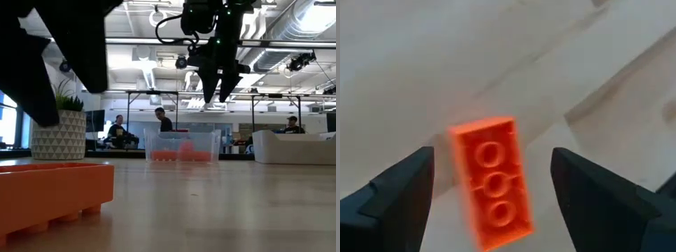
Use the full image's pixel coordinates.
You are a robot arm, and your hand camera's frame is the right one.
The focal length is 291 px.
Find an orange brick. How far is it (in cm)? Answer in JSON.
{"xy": [491, 185], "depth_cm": 14.6}
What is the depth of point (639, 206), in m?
0.064
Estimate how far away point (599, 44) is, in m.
0.185
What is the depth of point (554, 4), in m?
0.173
